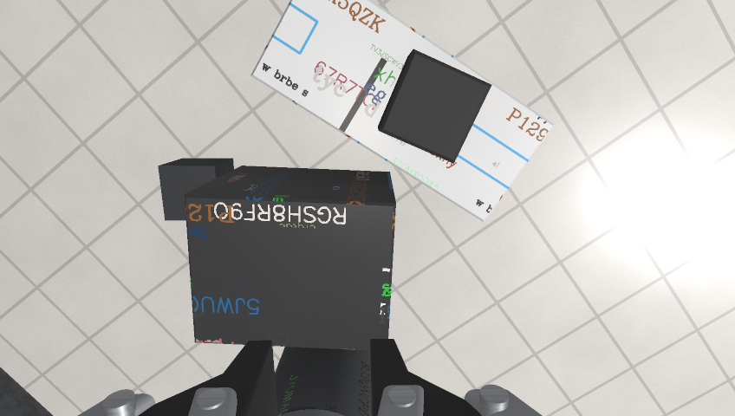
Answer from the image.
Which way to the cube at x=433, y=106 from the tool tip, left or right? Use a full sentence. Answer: To grasp the cube at x=433, y=106, the jaws have to slide right.
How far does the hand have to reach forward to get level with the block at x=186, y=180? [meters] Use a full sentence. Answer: In the pointing direction, the distance still to close between the jaws and the block at x=186, y=180 is 0.077 m.
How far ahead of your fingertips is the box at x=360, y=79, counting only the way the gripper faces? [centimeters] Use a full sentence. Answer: The axial distance from the jaws to the box at x=360, y=79 is 7.0 cm.
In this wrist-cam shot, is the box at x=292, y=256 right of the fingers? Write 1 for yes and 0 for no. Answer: 0
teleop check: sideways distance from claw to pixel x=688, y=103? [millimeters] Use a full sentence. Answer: The sideways correction needed to align the end effector with pixel x=688, y=103 is 139 mm to the right.
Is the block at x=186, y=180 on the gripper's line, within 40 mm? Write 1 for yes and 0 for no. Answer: 0
